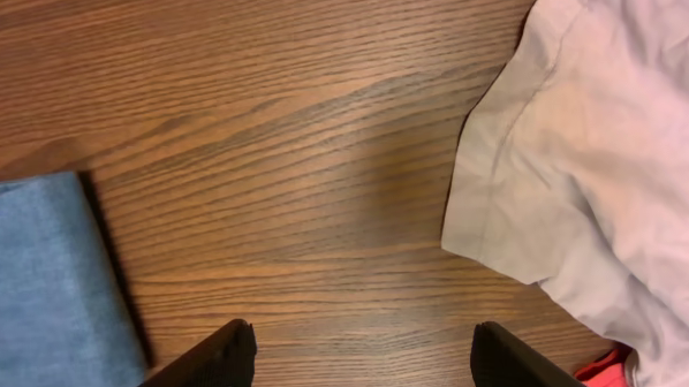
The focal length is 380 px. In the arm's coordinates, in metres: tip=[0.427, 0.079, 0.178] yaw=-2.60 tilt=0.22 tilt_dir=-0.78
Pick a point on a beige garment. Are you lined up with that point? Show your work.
Beige garment: at (619, 137)
Going straight down, the gripper lands at: (377, 198)
Error right in the image ≈ 0.153 m
Error up in the image ≈ 0.045 m
Image right, in the arm's axes = (cos(yaw), sin(yaw)) = (cos(-2.60), sin(-2.60)) = (-0.857, -0.516)
Image up, in the arm's axes = (-sin(yaw), cos(yaw)) = (0.516, -0.857)
Move = error right · image right + error up · image up = 0.153 · (-0.857, -0.516) + 0.045 · (0.516, -0.857) = (-0.108, -0.118) m
New position = tip + move = (0.427, 0.079) + (-0.108, -0.118) = (0.319, -0.039) m
Distance to move = √((-0.108)² + (-0.118)²) = 0.160 m
Lined up (within 0.02 m)? 0.160 ≥ 0.02, so no
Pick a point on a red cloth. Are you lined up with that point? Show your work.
Red cloth: at (602, 373)
Going straight down, the gripper lands at: (377, 198)
Error right in the image ≈ 0.171 m
Error up in the image ≈ -0.130 m
Image right, in the arm's axes = (cos(yaw), sin(yaw)) = (cos(-2.60), sin(-2.60)) = (-0.857, -0.516)
Image up, in the arm's axes = (-sin(yaw), cos(yaw)) = (0.516, -0.857)
Move = error right · image right + error up · image up = 0.171 · (-0.857, -0.516) + (-0.130) · (0.516, -0.857) = (-0.214, 0.023) m
New position = tip + move = (0.427, 0.079) + (-0.214, 0.023) = (0.213, 0.102) m
Distance to move = √((-0.214)² + 0.023²) = 0.215 m
Lined up (within 0.02 m)? 0.215 ≥ 0.02, so no
